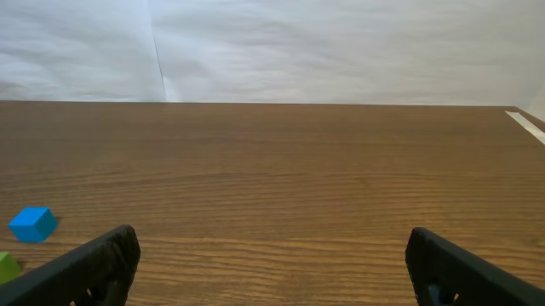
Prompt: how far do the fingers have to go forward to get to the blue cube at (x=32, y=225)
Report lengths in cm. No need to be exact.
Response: 14 centimetres ahead.

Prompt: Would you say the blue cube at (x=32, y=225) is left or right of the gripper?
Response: Left for the blue cube at (x=32, y=225).

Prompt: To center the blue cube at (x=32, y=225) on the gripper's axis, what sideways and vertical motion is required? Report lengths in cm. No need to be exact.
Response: You'd move 26 centimetres left and 13 centimetres down.

